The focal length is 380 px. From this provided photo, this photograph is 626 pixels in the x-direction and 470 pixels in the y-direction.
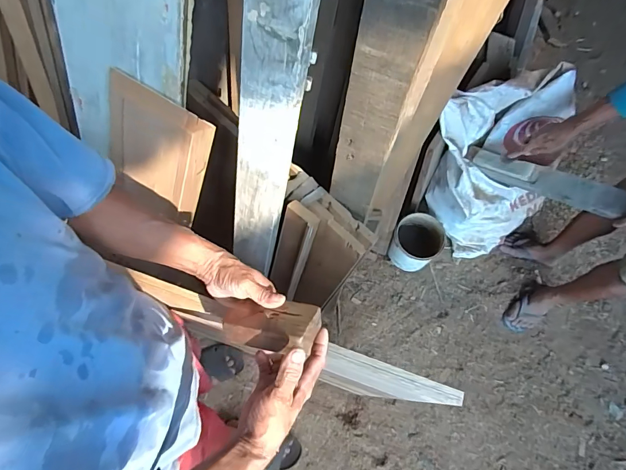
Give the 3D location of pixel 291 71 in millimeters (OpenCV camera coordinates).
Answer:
(-33, -246, 572)

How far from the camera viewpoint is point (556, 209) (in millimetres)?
1624

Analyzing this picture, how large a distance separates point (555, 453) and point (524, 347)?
1.146 feet

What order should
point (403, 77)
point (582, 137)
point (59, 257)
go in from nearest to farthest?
point (59, 257), point (403, 77), point (582, 137)

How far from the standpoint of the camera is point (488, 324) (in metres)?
1.44

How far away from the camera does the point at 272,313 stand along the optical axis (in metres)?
0.53

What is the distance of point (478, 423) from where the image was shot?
131.3 centimetres

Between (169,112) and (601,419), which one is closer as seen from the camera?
(169,112)

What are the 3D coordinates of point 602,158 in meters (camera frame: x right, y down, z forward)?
(1.382, -0.365, 1.815)

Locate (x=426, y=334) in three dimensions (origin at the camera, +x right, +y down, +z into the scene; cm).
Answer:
(41.4, 36.4, 139.5)

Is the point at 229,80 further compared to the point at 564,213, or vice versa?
the point at 564,213

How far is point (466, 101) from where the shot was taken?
116.8cm

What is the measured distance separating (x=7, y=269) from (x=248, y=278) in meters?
0.32

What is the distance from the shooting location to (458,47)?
2.214 feet

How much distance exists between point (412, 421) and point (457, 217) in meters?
0.71

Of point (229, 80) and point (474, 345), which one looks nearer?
point (229, 80)

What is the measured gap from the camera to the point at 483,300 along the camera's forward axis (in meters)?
1.47

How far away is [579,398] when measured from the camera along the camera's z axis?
1.36 metres

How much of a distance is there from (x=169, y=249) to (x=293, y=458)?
3.282 feet

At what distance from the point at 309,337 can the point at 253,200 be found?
40.9cm

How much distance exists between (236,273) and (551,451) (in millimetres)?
1374

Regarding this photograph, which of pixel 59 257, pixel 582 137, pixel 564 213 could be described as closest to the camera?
pixel 59 257

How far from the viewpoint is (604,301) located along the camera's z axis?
1.51 m
